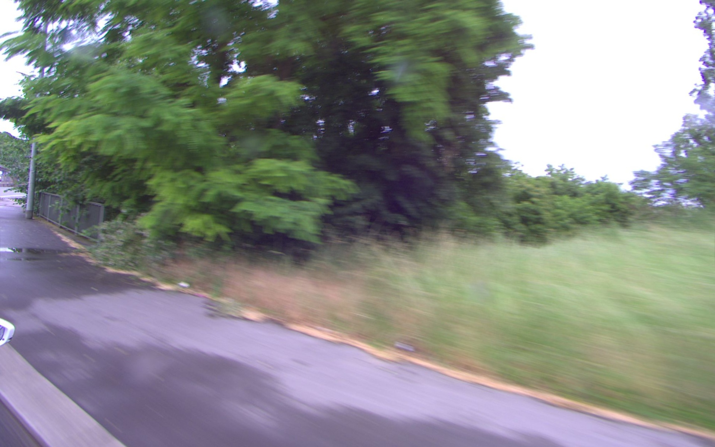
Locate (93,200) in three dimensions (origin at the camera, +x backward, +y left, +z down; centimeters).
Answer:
(-964, 697, -84)

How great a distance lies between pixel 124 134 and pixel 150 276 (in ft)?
9.73

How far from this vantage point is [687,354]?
3482mm

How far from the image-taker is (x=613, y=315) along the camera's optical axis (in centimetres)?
446

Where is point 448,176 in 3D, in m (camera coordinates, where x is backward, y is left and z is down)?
(-8.93, -2.17, -1.34)

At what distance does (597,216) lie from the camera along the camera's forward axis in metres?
16.1

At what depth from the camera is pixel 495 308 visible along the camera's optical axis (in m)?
4.80

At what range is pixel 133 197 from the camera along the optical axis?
8222 mm

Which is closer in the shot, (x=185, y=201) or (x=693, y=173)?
(x=185, y=201)

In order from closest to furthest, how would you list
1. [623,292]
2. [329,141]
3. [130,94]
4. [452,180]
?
[130,94] < [623,292] < [329,141] < [452,180]

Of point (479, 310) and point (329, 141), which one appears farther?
point (329, 141)

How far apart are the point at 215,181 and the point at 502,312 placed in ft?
14.6

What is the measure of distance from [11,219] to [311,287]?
45.0 feet

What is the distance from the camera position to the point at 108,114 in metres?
5.49

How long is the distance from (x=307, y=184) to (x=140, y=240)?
12.0 ft

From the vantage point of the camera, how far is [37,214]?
14.9 m

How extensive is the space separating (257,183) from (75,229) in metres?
7.45

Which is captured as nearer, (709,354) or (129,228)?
(709,354)

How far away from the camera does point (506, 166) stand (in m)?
8.34

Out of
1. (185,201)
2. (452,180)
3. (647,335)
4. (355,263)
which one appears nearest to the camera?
(647,335)

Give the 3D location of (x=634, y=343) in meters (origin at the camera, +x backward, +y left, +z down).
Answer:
(-4.12, -3.09, 1.18)

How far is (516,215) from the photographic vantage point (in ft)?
48.1

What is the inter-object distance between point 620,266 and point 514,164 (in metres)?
3.03
